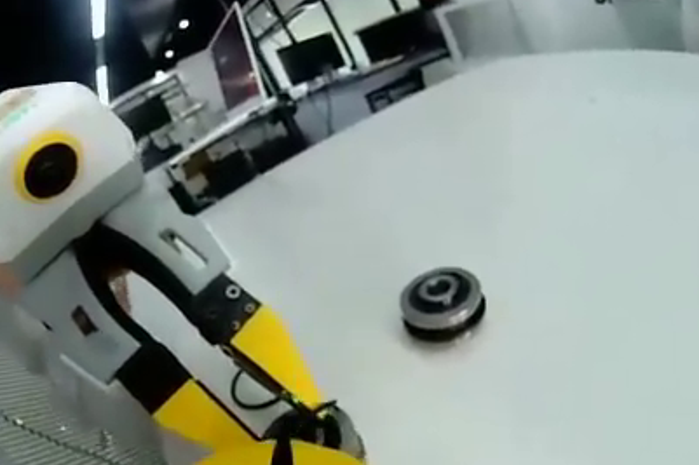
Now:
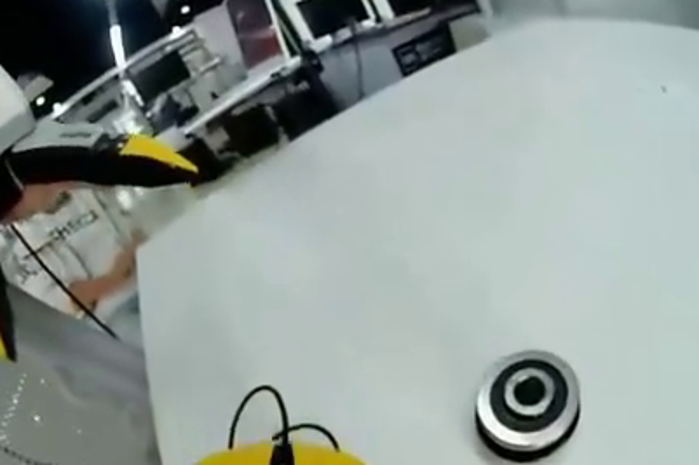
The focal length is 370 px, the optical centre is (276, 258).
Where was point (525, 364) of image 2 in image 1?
[437, 274]
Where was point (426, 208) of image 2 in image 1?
[373, 205]
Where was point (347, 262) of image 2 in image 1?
[308, 246]
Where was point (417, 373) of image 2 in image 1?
[359, 304]
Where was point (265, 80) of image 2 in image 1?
[244, 118]
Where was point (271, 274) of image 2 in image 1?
[246, 262]
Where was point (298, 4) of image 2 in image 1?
[278, 51]
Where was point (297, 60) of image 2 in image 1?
[273, 100]
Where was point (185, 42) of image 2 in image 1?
[168, 87]
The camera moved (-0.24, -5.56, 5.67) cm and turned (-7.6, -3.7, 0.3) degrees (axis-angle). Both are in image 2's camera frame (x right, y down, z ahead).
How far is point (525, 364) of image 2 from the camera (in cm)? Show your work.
Same point in image 1: (437, 274)
Lens distortion: too large to triangulate
Depth by eye ≈ 11.3 cm
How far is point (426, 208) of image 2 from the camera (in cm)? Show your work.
Same point in image 1: (373, 205)
Lens distortion: too large to triangulate
Depth by eye ≈ 26.1 cm
